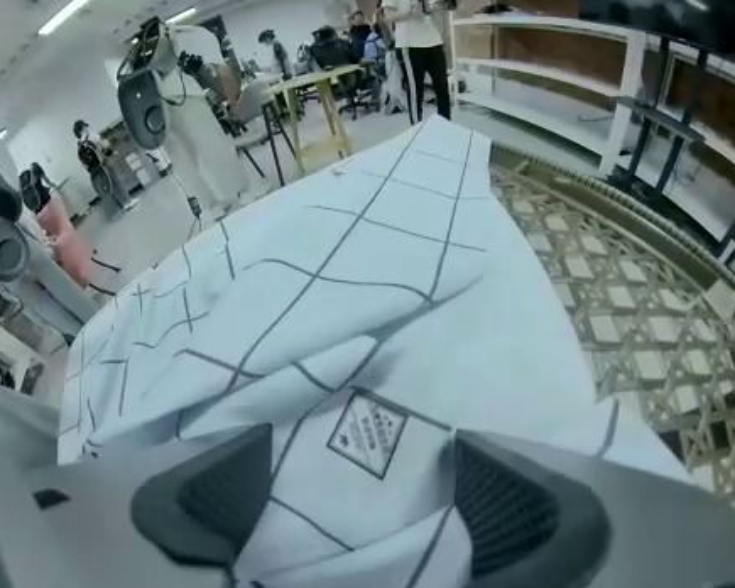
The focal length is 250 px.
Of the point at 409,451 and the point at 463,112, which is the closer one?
the point at 409,451

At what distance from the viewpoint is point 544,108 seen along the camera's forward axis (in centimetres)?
197.1

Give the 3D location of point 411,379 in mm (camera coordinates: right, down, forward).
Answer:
(25, 49, 141)

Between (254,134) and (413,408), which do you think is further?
(254,134)

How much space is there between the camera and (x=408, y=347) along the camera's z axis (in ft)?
0.506

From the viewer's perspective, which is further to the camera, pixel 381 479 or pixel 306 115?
pixel 306 115

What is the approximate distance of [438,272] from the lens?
0.609 ft

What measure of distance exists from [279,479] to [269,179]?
2.378 metres

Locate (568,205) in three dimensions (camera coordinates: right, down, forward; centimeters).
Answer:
(20.2, -9.2, 21.5)

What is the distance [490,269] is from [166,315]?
29.2 centimetres

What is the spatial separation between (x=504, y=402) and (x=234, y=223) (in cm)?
31.3

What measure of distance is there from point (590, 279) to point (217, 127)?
189.8cm

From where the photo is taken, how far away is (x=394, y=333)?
16.1 cm

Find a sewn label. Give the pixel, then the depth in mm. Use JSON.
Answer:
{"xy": [372, 431], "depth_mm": 125}

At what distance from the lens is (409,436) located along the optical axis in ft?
0.396

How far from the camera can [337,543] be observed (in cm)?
9.1

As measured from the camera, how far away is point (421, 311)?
0.168 metres

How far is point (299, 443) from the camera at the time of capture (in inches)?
4.92
